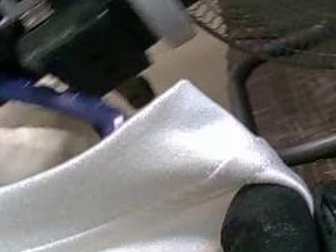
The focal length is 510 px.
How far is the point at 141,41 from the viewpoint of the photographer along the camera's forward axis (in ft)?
0.514

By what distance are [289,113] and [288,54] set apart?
9.4 centimetres

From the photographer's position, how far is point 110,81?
0.561 feet

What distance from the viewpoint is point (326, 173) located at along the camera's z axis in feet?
1.913

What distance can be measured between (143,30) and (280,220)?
0.093m

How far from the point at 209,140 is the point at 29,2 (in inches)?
3.76

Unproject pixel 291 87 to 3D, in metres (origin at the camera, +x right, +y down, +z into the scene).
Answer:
(0.175, -0.053, 0.704)

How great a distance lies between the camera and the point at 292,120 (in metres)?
0.663

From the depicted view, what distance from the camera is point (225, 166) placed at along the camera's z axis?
0.087 metres

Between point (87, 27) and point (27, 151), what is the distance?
13.6cm

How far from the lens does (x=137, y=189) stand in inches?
3.88

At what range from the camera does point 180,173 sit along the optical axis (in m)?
0.092

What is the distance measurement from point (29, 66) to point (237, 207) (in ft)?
0.346

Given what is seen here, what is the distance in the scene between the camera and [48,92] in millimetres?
179

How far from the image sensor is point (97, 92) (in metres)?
0.176

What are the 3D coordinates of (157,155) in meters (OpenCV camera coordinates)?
(-0.002, 0.006, 0.095)

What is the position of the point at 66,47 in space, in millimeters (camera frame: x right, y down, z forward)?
(-29, -22, 156)
